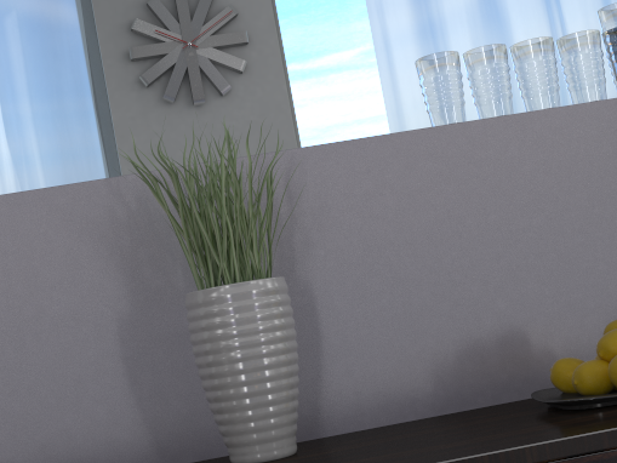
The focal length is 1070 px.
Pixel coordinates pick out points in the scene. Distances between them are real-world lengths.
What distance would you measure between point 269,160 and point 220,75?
9.70ft

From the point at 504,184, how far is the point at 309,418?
48 cm

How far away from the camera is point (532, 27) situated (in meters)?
4.92

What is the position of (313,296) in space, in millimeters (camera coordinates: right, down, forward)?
(7, 100, 1654)

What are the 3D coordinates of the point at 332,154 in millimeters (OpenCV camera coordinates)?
(37, -119, 1683)

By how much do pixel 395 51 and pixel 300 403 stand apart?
3.41 metres

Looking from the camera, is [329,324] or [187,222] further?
[329,324]

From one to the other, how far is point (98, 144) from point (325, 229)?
3.07 meters

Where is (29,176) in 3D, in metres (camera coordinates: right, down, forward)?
(-1.18, -0.23, 4.53)

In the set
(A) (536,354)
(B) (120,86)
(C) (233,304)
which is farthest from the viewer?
(B) (120,86)

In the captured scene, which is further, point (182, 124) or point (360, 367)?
point (182, 124)

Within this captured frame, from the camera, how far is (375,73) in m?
5.00

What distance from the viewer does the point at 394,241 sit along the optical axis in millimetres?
1683

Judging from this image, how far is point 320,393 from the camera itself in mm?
1638

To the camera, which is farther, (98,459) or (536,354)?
(536,354)

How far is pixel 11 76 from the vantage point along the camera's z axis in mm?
4560

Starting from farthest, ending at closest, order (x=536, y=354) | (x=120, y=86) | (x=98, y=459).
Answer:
(x=120, y=86) → (x=536, y=354) → (x=98, y=459)

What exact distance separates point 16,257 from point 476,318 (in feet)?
2.34

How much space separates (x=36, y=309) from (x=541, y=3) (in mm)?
3787

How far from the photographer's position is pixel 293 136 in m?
4.63

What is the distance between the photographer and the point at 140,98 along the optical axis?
454cm

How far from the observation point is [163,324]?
1.61m

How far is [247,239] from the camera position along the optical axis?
4.82ft
